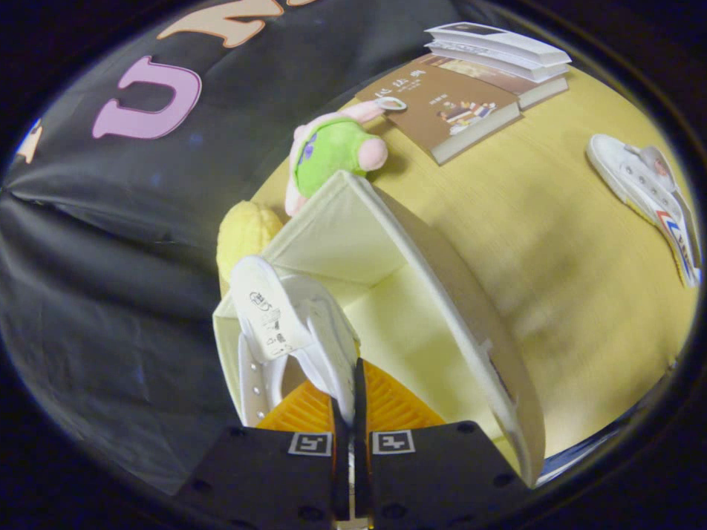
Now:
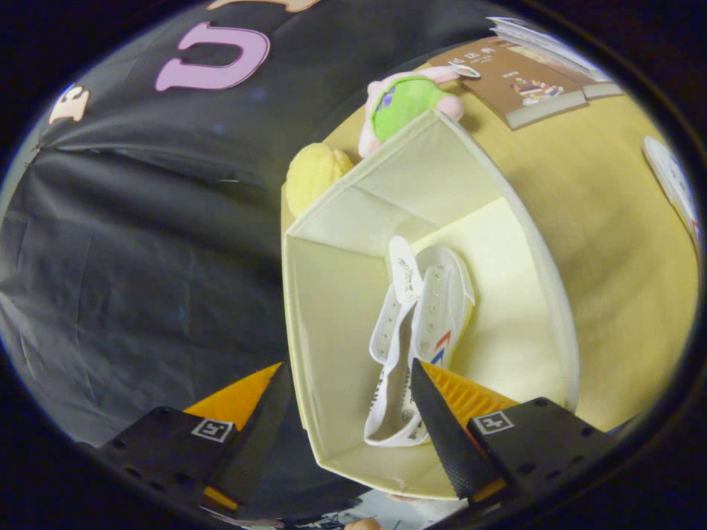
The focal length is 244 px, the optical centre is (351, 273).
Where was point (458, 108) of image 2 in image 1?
[380, 151]
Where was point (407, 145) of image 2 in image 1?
[317, 217]
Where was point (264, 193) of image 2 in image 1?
[201, 255]
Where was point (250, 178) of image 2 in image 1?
[186, 239]
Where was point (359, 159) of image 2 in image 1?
[285, 219]
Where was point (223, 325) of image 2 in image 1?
[180, 393]
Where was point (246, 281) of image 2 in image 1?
[194, 347]
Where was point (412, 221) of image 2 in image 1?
[340, 287]
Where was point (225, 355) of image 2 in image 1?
[189, 422]
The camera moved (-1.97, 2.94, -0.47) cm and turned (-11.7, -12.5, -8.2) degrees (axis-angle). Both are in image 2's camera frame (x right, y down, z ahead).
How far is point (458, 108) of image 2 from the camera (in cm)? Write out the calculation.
Match in image 1: (380, 151)
Lens distortion: too large to triangulate
Depth ≈ 20.2 cm
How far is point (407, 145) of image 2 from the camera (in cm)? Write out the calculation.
Match in image 1: (317, 217)
Lens distortion: too large to triangulate
Depth ≈ 14.1 cm
